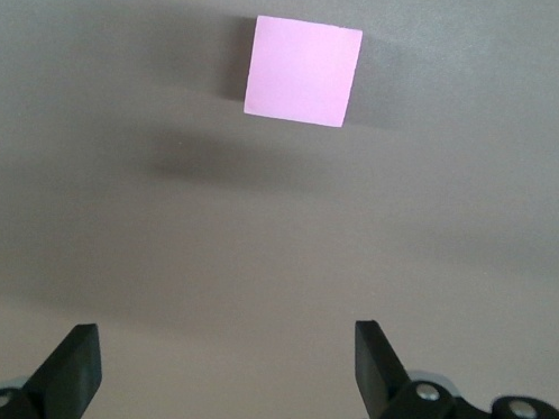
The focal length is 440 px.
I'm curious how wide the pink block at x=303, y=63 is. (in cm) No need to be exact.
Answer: ~6 centimetres
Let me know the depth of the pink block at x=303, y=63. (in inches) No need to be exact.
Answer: ~10 inches
